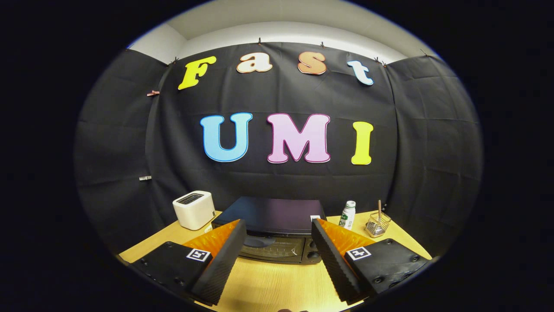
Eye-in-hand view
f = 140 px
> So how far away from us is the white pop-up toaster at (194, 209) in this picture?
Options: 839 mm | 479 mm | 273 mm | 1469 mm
479 mm
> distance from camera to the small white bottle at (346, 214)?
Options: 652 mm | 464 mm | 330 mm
464 mm
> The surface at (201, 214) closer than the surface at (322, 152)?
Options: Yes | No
Yes
